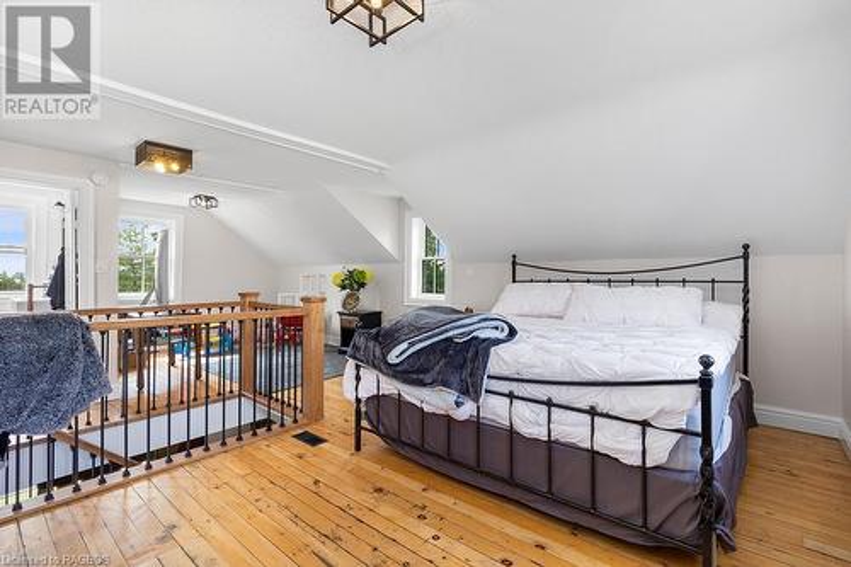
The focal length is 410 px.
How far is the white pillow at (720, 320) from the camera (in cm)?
291.8
